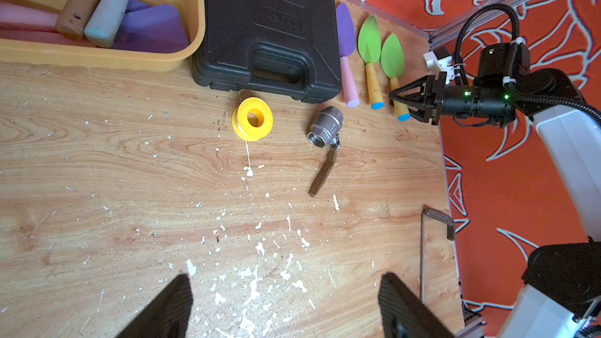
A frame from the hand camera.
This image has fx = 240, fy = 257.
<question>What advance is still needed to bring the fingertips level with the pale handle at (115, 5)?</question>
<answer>25.4 centimeters.</answer>
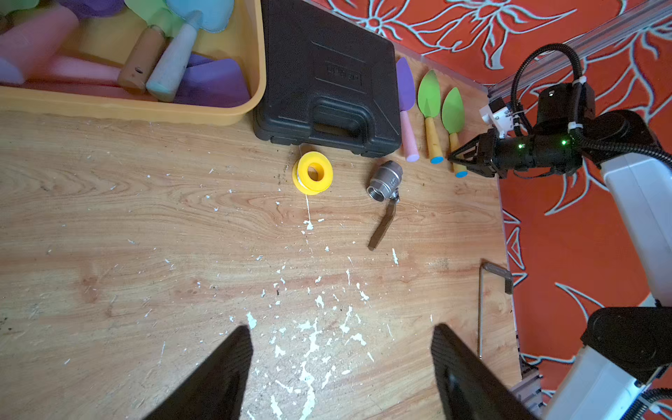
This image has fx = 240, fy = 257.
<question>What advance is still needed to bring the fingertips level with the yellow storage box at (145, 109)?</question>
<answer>17.5 centimeters.</answer>
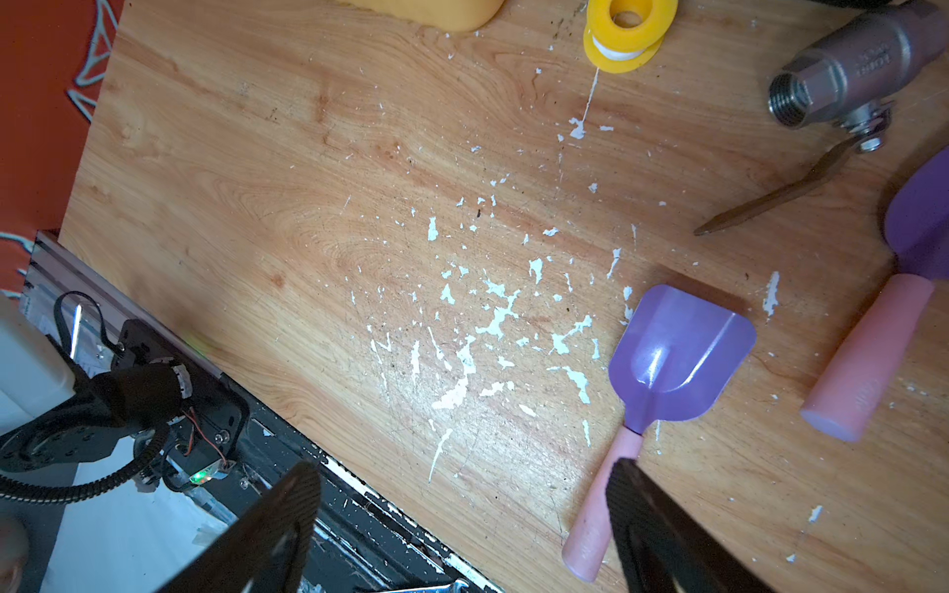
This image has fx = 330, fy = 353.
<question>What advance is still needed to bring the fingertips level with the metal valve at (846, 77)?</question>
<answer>15.6 centimeters.</answer>
